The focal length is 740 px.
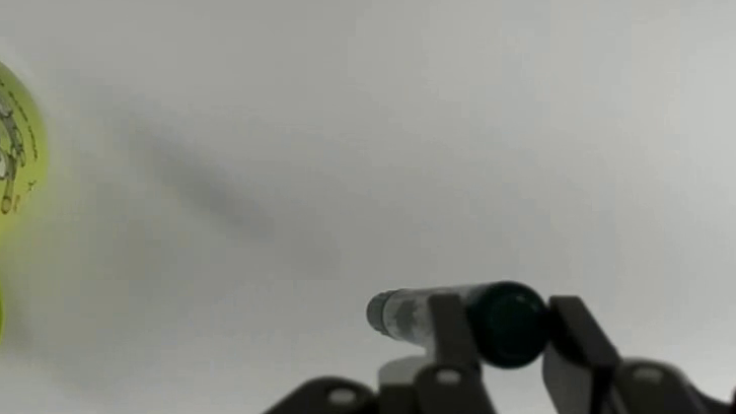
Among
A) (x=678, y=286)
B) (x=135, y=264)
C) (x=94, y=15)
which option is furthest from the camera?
(x=678, y=286)

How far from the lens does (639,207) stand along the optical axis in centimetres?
34.2

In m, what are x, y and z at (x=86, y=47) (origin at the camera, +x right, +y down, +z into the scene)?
(-0.108, -0.061, 0.293)

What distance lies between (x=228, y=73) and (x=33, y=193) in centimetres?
9.0

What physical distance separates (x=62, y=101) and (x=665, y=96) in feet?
0.83

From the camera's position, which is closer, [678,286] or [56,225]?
[56,225]

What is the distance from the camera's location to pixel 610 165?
0.33 meters

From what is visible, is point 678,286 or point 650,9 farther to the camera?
point 678,286

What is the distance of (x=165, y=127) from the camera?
12.03 inches

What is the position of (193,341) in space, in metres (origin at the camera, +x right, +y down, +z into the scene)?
(-0.080, 0.061, 0.336)

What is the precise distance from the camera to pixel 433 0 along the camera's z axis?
304mm

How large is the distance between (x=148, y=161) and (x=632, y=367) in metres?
0.23

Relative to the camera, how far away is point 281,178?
31.8cm

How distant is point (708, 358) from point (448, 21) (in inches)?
8.55

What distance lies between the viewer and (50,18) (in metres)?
0.29

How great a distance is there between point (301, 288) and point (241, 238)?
35 millimetres

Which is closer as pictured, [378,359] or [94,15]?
[94,15]

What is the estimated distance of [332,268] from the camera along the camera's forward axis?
33.2 centimetres

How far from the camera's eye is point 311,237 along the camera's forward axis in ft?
1.07

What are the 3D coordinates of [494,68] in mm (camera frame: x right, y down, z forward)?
(53, -57, 315)

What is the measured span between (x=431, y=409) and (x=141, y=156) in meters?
0.22

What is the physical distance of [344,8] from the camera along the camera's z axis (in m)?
0.30

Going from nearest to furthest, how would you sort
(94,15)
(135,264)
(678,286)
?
(94,15) → (135,264) → (678,286)
